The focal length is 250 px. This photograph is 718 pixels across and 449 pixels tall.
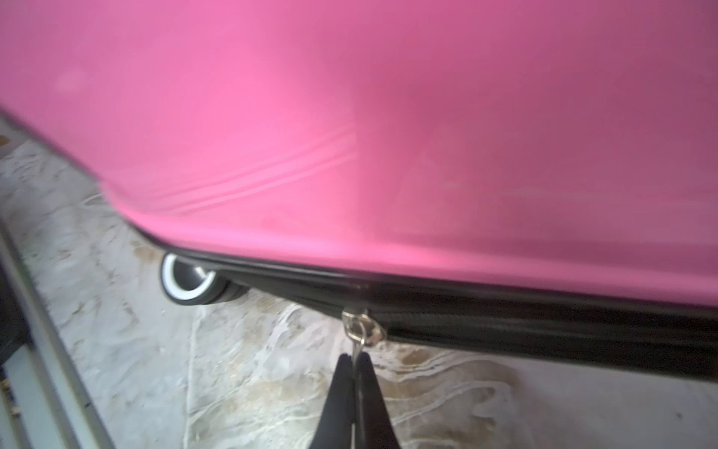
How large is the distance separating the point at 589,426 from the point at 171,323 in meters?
0.323

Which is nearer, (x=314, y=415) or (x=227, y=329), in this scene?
(x=314, y=415)

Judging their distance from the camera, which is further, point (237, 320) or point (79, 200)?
point (79, 200)

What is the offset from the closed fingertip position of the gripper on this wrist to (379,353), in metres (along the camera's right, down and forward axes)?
(0.019, 0.041, 0.096)

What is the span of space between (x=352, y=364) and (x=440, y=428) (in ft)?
0.424

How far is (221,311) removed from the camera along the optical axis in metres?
0.227

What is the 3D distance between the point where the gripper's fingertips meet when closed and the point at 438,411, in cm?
11.6

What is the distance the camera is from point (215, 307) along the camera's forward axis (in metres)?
0.229

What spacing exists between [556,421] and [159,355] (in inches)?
11.98

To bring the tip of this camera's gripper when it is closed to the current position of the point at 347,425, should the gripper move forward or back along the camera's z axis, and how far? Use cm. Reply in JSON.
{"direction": "back", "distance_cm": 3.1}

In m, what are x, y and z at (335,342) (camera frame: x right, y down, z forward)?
(-0.015, 0.088, 0.199)

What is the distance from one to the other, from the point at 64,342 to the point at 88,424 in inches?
3.30

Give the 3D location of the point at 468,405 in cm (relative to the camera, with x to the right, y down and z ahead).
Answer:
(7.7, 11.4, 16.9)

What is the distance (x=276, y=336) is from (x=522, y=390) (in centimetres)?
18.3

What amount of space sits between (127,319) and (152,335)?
0.036m

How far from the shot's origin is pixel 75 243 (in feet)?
0.956

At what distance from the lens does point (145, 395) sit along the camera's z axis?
0.683ft

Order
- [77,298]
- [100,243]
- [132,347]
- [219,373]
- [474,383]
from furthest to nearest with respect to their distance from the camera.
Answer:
[100,243]
[77,298]
[132,347]
[219,373]
[474,383]

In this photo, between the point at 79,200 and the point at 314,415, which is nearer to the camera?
the point at 314,415

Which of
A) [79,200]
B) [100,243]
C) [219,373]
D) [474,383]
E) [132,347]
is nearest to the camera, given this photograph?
[474,383]

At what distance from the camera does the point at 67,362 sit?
0.763 feet

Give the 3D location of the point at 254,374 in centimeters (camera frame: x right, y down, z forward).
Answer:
(-7.9, 11.2, 20.0)

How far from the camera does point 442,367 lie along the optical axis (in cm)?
18.1

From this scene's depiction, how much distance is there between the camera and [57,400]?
220 mm

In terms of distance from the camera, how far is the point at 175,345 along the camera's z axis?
0.725ft

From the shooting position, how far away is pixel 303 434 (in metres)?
0.178

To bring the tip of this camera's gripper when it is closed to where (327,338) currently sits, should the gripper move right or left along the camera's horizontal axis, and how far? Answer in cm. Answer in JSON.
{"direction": "left", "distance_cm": 2.2}
